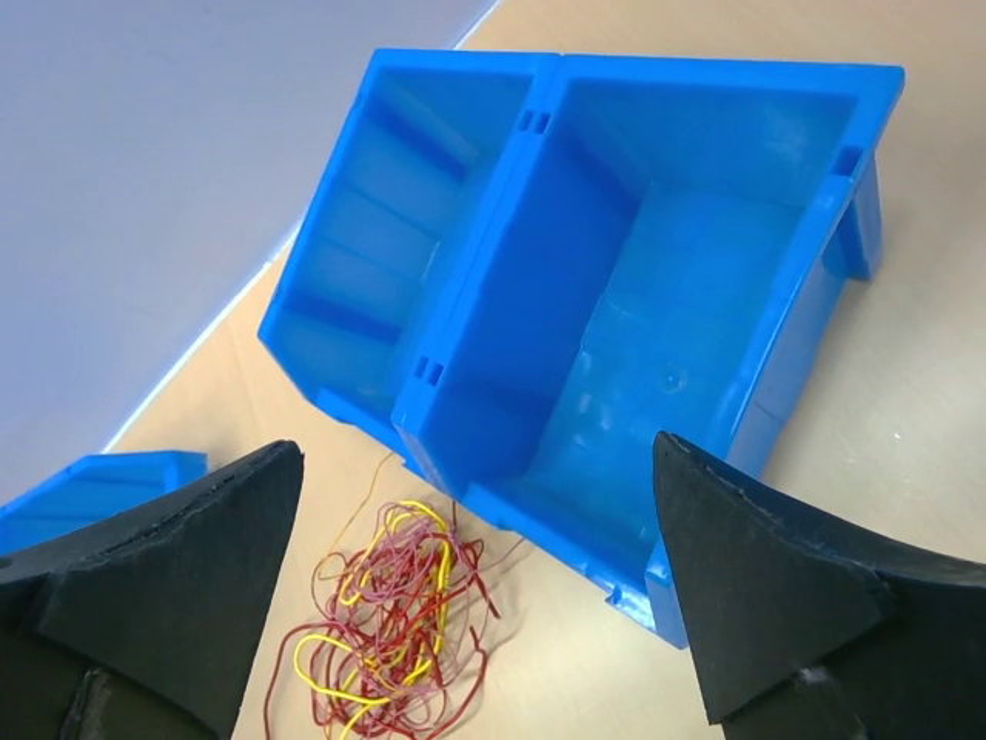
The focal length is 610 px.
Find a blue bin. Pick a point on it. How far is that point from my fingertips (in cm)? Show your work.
Where the fingertips would meet: pixel (474, 453), depth: about 14.9 cm
Blue bin: pixel (658, 232), depth: about 37.1 cm
Forward = object depth - fingertip depth = 37.1 - 14.9 = 22.2 cm
Right of the fingertips: about 10.4 cm
Down from the fingertips: about -10.6 cm
Distance = sqrt(forward^2 + right^2 + down^2) = sqrt(22.2^2 + 10.4^2 + (-10.6)^2) = 26.7 cm
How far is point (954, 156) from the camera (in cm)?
29.6
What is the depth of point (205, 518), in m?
0.101
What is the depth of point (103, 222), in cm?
51.0
